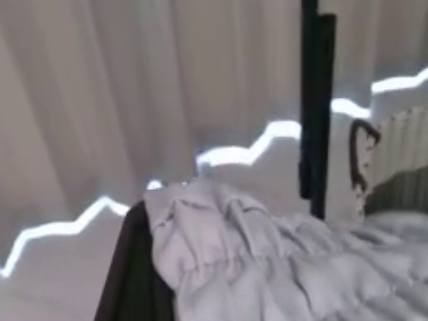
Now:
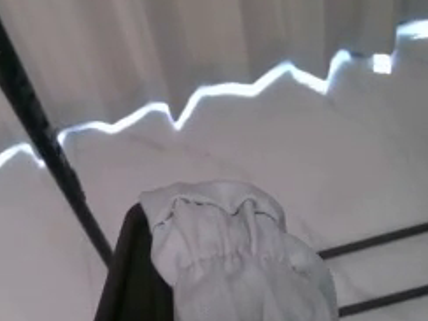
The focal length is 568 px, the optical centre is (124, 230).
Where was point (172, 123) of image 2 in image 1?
[0, 271]
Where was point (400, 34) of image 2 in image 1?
[200, 162]
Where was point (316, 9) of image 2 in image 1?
[120, 148]
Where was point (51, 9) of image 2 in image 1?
out of view
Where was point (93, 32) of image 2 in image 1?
out of view
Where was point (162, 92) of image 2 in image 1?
out of view
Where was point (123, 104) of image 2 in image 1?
out of view
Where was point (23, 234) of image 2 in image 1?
out of view
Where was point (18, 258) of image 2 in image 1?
out of view
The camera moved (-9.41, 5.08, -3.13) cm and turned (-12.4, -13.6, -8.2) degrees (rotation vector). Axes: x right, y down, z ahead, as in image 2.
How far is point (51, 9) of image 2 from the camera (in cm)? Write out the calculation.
In image 1: out of view, so can't triangulate
Depth ≈ 139.1 cm
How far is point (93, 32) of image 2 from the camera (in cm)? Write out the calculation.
In image 1: out of view, so can't triangulate
Depth ≈ 145.3 cm
